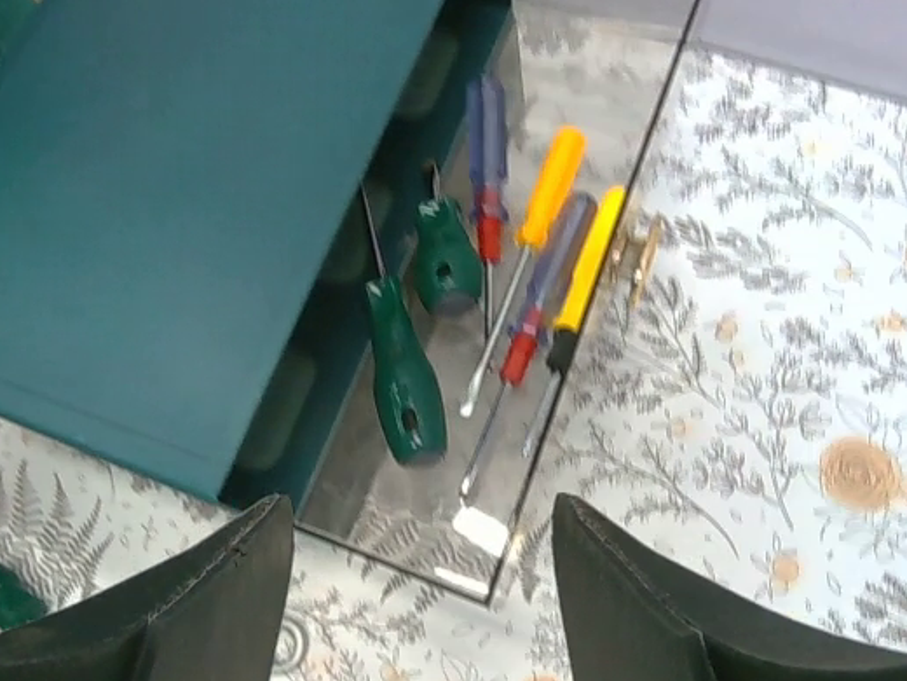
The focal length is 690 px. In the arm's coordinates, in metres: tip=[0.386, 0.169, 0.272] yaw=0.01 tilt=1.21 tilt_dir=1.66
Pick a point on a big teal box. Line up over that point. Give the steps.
Big teal box: at (115, 259)
Spot straight below the gripper: (520, 600)
Offset right in the image ≈ -0.165 m
Offset up in the image ≈ 0.140 m
Image right, in the arm's axes = (cos(yaw), sin(yaw)) = (cos(0.01), sin(0.01)) = (1.000, 0.010)
Image up, in the arm's axes = (-sin(yaw), cos(yaw)) = (-0.010, 1.000)
Move = offset right · image right + offset up · image up = -0.165 · (1.000, 0.010) + 0.140 · (-0.010, 1.000) = (-0.166, 0.138) m
Target = tip + move = (0.386, 0.169) + (-0.166, 0.138) = (0.220, 0.307) m
Distance to move = √((-0.166)² + 0.138²) = 0.216 m
Already lined up (within 0.02 m)? 0.216 ≥ 0.02, so no
